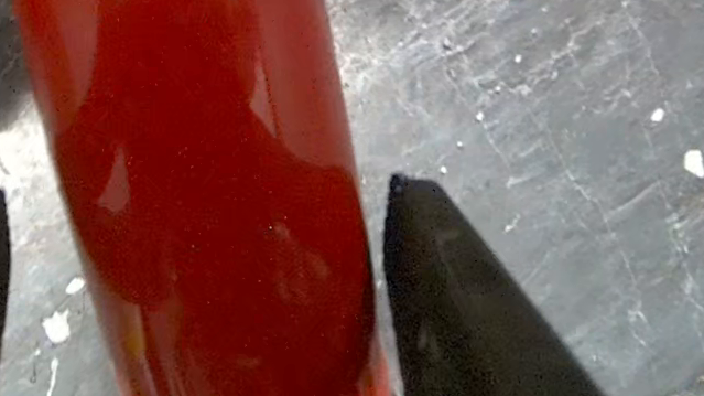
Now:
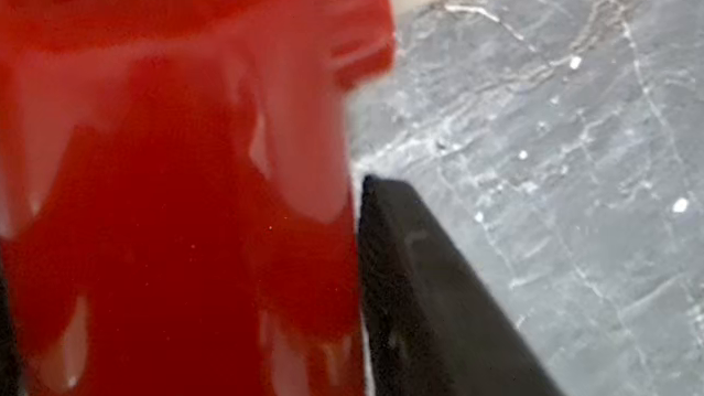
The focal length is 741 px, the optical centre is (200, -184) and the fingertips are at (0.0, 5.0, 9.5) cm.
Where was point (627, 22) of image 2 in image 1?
out of view
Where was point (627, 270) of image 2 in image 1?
[611, 175]
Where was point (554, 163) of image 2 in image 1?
[545, 68]
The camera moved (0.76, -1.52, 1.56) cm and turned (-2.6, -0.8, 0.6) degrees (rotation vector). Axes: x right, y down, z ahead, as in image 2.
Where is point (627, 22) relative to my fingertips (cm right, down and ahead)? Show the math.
In image 1: out of view, so can't triangulate
Estimated depth ≈ 10.8 cm
Right of the camera ≈ 6.2 cm
Down from the camera ≈ 2.8 cm
From the fingertips = (right, down, depth) - fingertips = (6.2, 2.8, 10.8) - (0.0, 5.0, 9.5) = (6.2, -2.2, 1.3) cm
Would the fingertips close on that exact spot? no
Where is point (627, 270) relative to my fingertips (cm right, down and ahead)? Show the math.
In image 1: (611, 175)
Lens distortion: small
With the camera's turn undone = (611, 175) rotated by (2.6, 0.8, -0.6) degrees = (620, 133)
Shift in y = 133 - 270 = -137 px
Pixels from centre = 133 - (-184) = 317 px
Depth = (focal length * move down - pixels from centre * move ahead) / shift = (741 * (-1.52) - 317 * 1.56) / (-137) = (-1126.32 - 494.52) / (-137) = -1620.84 / (-137) = 11.8 cm
Right of the camera ≈ 6.8 cm
Down from the camera ≈ 6.8 cm
From the fingertips = (right, down, depth) - fingertips = (6.8, 6.8, 11.8) - (0.0, 5.0, 9.5) = (6.8, 1.8, 2.3) cm
Would the fingertips close on that exact spot? no
